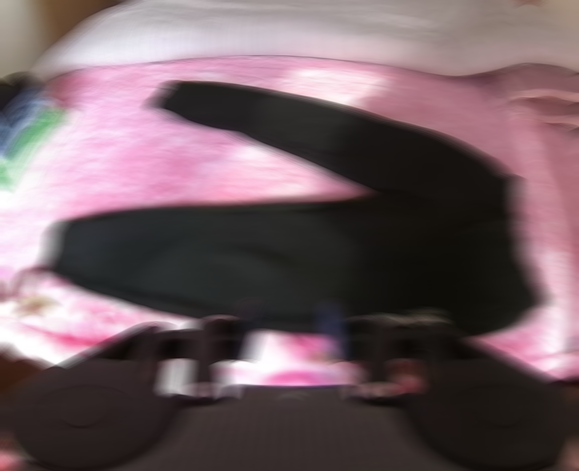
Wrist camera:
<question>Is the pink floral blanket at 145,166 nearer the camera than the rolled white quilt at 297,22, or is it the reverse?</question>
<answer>The pink floral blanket</answer>
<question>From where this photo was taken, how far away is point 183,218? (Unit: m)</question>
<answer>0.474 meters</answer>
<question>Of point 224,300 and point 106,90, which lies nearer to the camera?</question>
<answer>Point 224,300</answer>
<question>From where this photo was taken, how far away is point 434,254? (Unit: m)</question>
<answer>0.447 meters</answer>
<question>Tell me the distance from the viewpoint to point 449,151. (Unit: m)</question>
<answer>0.585 meters</answer>
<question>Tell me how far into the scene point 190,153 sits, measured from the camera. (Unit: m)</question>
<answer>0.559 meters</answer>
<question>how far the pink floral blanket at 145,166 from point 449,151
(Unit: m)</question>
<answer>0.647 meters</answer>
